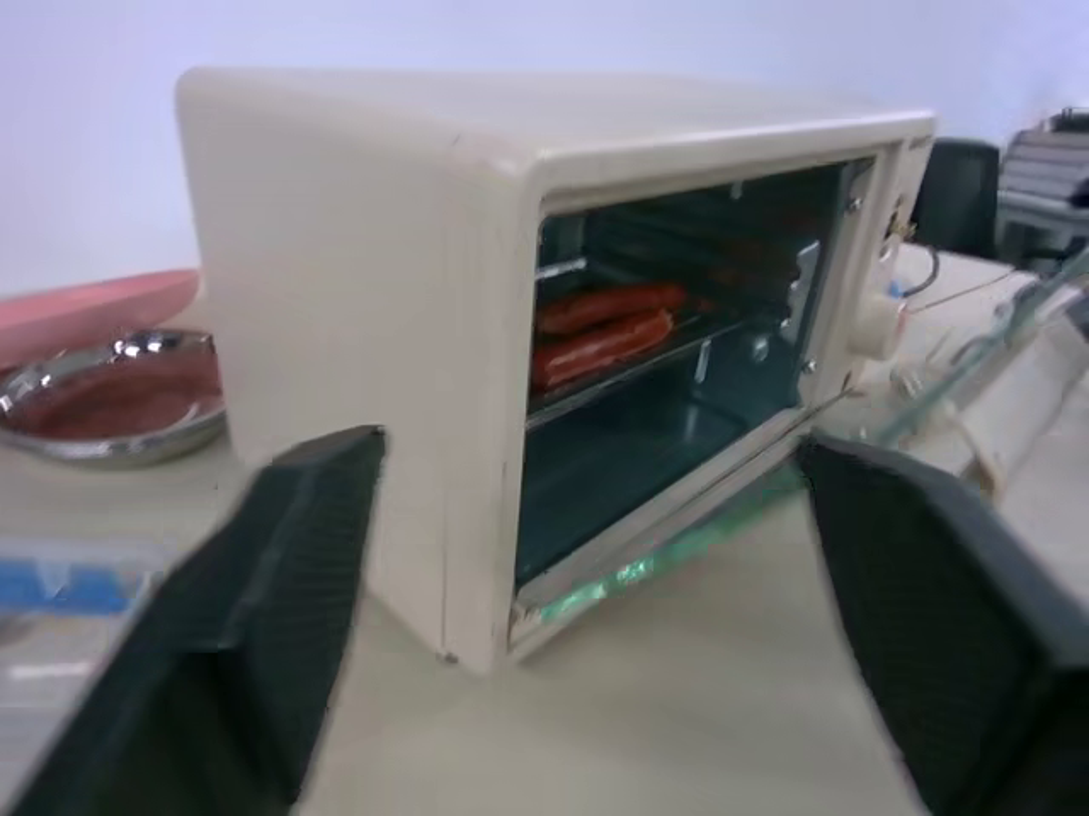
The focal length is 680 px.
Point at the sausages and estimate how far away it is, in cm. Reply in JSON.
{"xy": [604, 332], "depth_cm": 34.1}
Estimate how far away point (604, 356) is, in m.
0.329
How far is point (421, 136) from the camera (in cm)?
16.9
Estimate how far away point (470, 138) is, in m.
0.161
